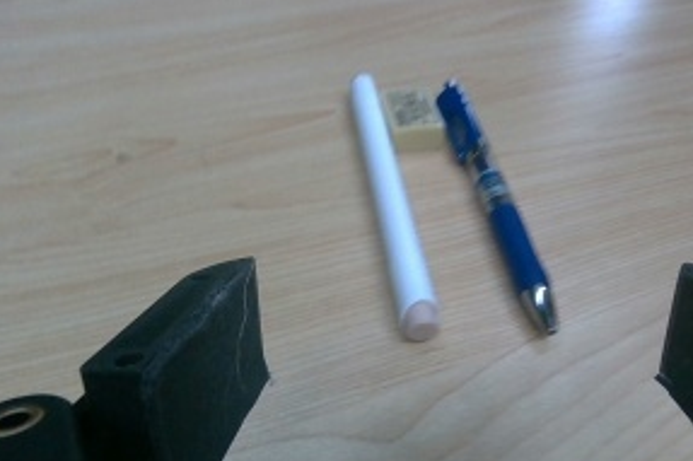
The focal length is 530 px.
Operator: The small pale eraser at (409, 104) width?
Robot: 0.023 m.
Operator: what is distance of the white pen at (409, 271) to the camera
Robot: 0.169 m.
